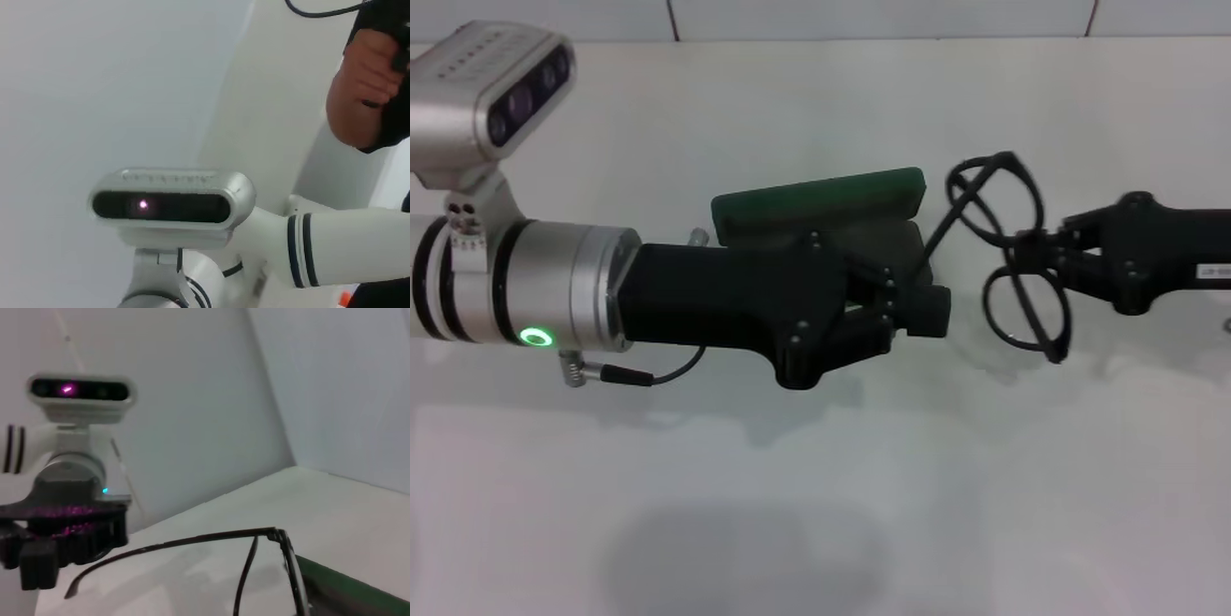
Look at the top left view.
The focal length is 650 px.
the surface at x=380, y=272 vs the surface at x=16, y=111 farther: The surface at x=16, y=111.
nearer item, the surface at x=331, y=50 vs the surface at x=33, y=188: The surface at x=33, y=188.
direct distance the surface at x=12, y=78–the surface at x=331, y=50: 98.6 centimeters.
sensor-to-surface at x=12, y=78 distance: 74.2 centimeters.
